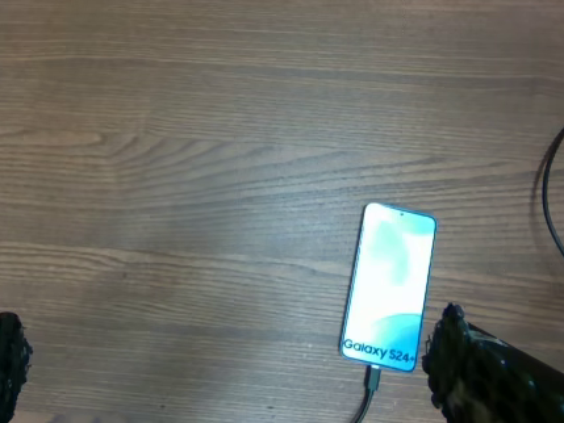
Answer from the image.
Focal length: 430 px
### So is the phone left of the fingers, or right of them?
Right

